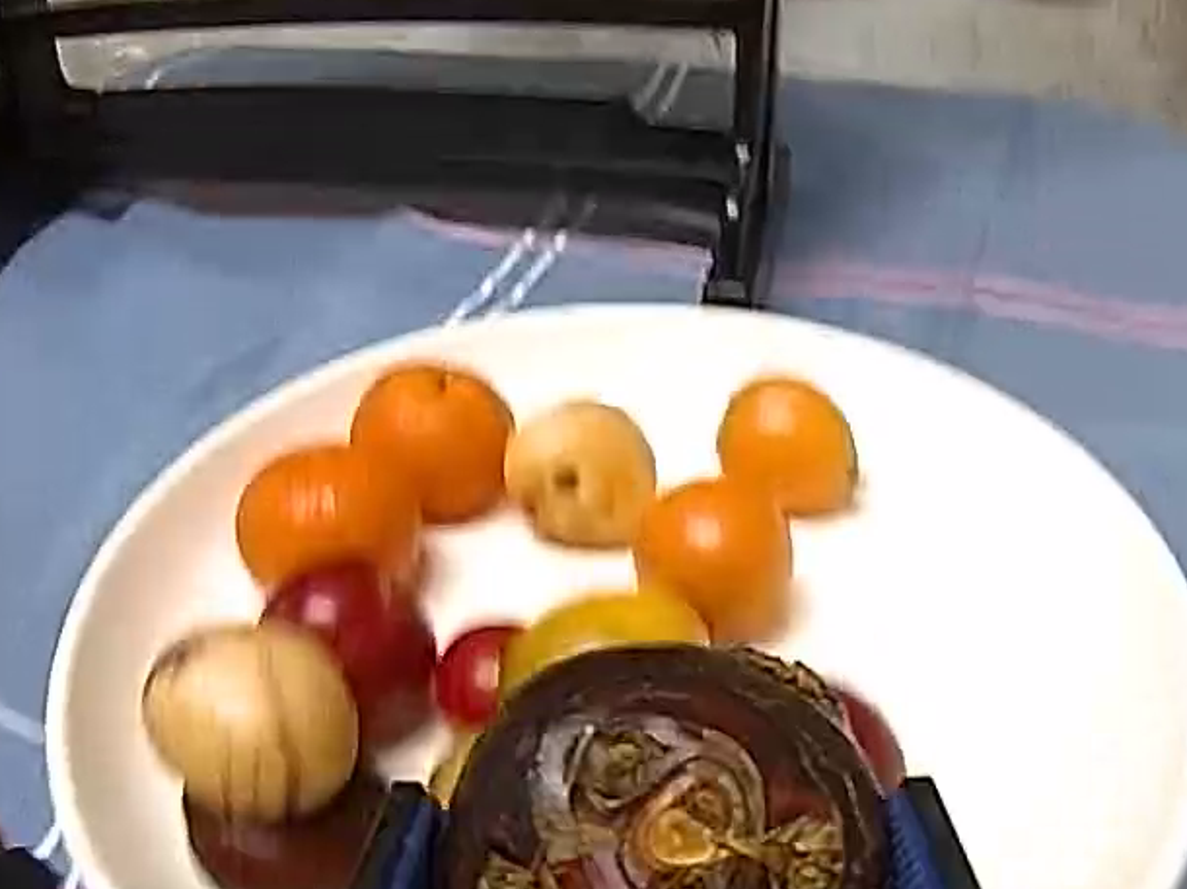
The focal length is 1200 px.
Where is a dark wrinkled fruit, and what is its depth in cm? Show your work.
Location: (660, 851)
Opposite edges: (440, 854), (886, 854)
Size in the image = 886 − 440 = 446 px
Physical size ≈ 4.2 cm
Depth = focal length × physical size ÷ size in the image = 1200 × 4.2 ÷ 446 = 11.3 cm
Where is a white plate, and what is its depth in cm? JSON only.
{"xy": [995, 596], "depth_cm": 29.1}
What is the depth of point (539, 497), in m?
0.301
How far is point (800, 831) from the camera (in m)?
0.105
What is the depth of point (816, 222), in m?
0.461
